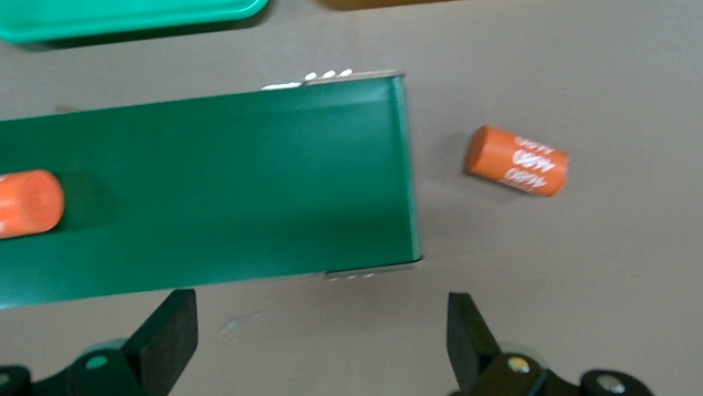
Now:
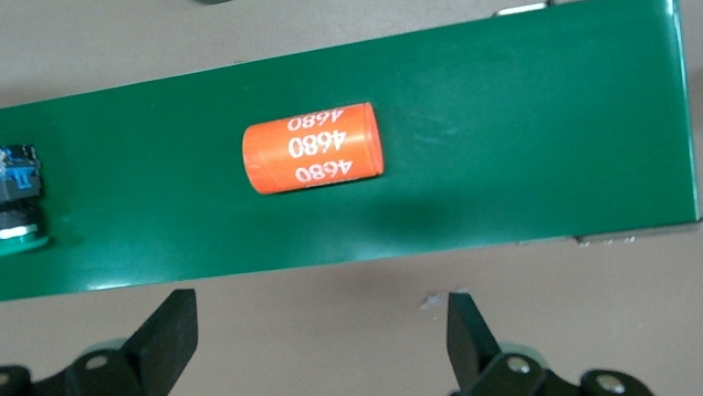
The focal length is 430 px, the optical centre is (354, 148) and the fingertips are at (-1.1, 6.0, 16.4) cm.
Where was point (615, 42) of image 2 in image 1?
[352, 117]
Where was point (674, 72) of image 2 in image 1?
[400, 143]
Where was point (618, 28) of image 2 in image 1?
[355, 106]
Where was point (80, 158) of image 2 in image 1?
out of view
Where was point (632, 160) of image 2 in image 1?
[366, 212]
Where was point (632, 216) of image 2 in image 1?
[368, 257]
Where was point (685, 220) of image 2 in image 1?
[406, 260]
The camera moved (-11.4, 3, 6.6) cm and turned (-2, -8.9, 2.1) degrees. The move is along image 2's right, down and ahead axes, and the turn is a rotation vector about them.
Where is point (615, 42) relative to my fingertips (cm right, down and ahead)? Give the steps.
Same point in image 1: (352, 117)
Lens distortion: small
Corrected for the turn = (352, 117) rotated by (2, 8.9, -2.1) degrees = (418, 100)
Parallax in x = 418 − 615 = -197 px
Pixels from centre = 418 − 354 = 64 px
Depth = (focal length × move right − pixels from centre × move ahead) / parallax = (430 × (-11.4) − 64 × 6.6) / (-197) = (-4902 − 422.4) / (-197) = -5324.4 / (-197) = 27.0 cm
Right of the camera ≈ 16.6 cm
Down from the camera ≈ -6.7 cm
Offset = (right, down, depth) − fingertips = (16.6, -6.7, 27.0) − (-1.1, 6.0, 16.4) = (17.7, -12.7, 10.6) cm
Between the fingers? no
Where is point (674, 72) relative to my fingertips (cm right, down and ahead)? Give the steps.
Same point in image 1: (400, 143)
Lens distortion: small
Corrected for the turn = (400, 143) rotated by (2, 8.9, -2.1) degrees = (469, 125)
Parallax in x = 469 − 674 = -205 px
Pixels from centre = 469 − 354 = 115 px
Depth = (focal length × move right − pixels from centre × move ahead) / parallax = (430 × (-11.4) − 115 × 6.6) / (-205) = (-4902 − 759) / (-205) = -5661 / (-205) = 27.6 cm
Right of the camera ≈ 20.9 cm
Down from the camera ≈ -4.9 cm
Offset = (right, down, depth) − fingertips = (20.9, -4.9, 27.6) − (-1.1, 6.0, 16.4) = (22.0, -10.9, 11.2) cm
Between the fingers? no
